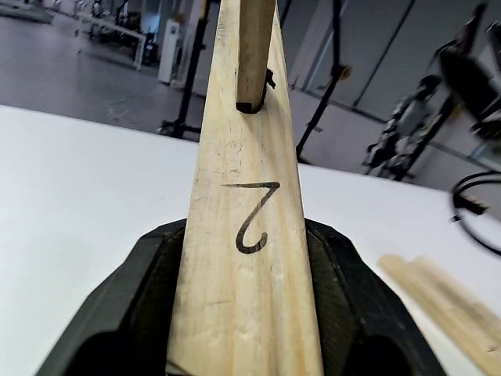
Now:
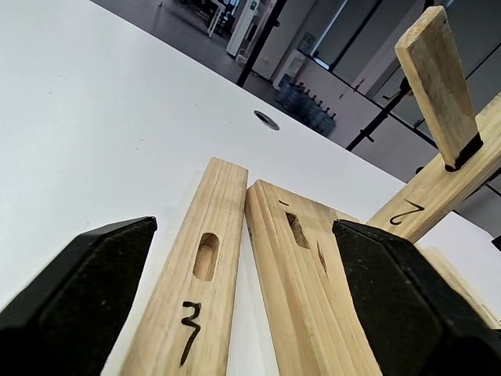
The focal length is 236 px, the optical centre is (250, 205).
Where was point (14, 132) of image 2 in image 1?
out of view
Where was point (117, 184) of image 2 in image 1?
out of view
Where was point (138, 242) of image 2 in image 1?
on the gripper
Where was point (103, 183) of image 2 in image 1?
out of view
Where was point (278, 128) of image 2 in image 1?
hidden
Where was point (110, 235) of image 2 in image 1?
on the gripper
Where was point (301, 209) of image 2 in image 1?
hidden
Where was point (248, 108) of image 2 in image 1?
hidden
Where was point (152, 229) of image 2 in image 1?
on the gripper
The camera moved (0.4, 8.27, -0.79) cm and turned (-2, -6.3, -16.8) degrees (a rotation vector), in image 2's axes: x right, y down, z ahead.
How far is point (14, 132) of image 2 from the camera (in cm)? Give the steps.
In image 1: out of view, so can't triangulate
Depth ~ 14.0 cm
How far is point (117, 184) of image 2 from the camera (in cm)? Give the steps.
In image 1: out of view, so can't triangulate
Depth ~ 15.4 cm
